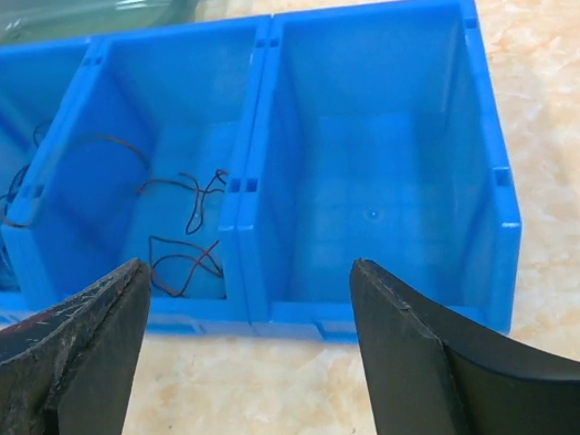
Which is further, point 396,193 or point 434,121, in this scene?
point 434,121

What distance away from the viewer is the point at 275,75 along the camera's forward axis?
0.340 m

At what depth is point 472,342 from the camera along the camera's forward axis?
8.5 cm

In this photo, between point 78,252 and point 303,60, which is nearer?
point 78,252

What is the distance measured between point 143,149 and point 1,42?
1.218 feet

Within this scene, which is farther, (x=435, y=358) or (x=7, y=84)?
(x=7, y=84)

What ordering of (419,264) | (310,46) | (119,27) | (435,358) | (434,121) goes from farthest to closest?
(119,27) > (434,121) > (310,46) > (419,264) > (435,358)

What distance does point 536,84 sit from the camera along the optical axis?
44.2 cm

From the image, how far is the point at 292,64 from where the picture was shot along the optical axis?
0.397 meters

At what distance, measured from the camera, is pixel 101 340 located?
102 mm

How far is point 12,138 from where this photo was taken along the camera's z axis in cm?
48.1

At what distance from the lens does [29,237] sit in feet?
0.998

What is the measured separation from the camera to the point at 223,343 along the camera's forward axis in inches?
14.06

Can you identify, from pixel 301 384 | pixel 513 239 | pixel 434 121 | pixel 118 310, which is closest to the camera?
pixel 118 310

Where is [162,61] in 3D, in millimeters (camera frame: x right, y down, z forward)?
(-113, -138, 413)

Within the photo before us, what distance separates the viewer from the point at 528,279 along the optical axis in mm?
346

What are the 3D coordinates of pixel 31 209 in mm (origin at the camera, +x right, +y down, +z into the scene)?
(-173, -5, 309)

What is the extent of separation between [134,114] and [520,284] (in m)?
0.351

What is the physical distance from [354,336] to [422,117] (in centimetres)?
22.2

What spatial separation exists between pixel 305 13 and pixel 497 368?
0.355 m

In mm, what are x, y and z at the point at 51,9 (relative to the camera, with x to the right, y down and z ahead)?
(-335, -293, 640)

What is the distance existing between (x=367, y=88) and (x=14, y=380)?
15.67 inches

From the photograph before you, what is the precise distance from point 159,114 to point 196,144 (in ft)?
0.155
